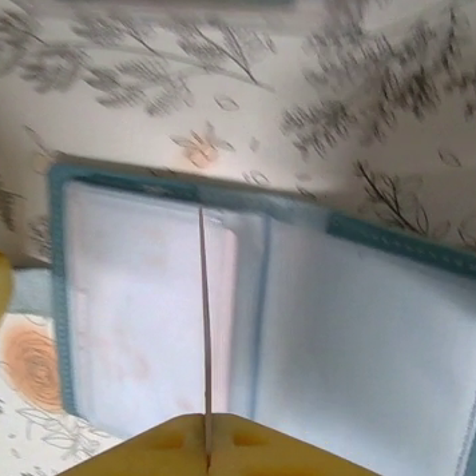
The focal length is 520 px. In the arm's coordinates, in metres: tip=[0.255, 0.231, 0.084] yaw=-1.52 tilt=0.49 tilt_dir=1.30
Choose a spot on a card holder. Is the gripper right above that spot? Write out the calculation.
Card holder: pixel (403, 353)
Going straight down, the gripper lands at: (307, 302)
Error right in the picture ≈ 0.027 m
Error up in the picture ≈ -0.010 m
Picture right, in the arm's axes = (cos(yaw), sin(yaw)) = (cos(-1.52), sin(-1.52)) = (0.051, -0.999)
Picture up, in the arm's axes = (-sin(yaw), cos(yaw)) = (0.999, 0.051)
Move = error right × picture right + error up × picture up = 0.027 × (0.051, -0.999) + (-0.010) × (0.999, 0.051) = (-0.009, -0.027) m
Target = tip + move = (0.255, 0.231) + (-0.009, -0.027) = (0.246, 0.204) m
Distance to move = √((-0.009)² + (-0.027)²) = 0.028 m
Lined up (within 0.02 m)? 0.028 ≥ 0.02, so no
